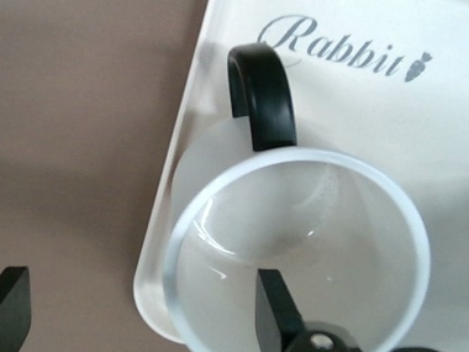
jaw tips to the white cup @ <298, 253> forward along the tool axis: 92 mm
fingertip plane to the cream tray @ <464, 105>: 85 mm
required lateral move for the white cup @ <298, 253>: right
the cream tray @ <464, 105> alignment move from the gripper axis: right: 160 mm, up: 63 mm
